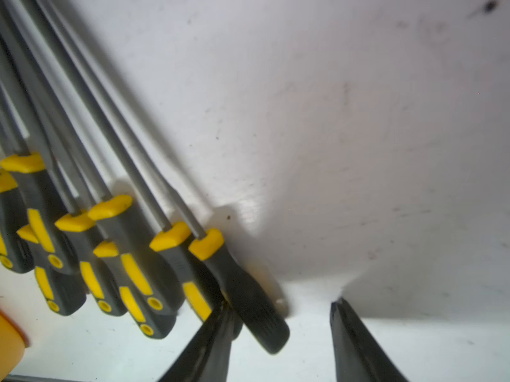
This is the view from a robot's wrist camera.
Could you estimate how far the end file at pixel <236, 280> is from the fingertips of the gripper? Roughly is fine.
Answer:
1 in.
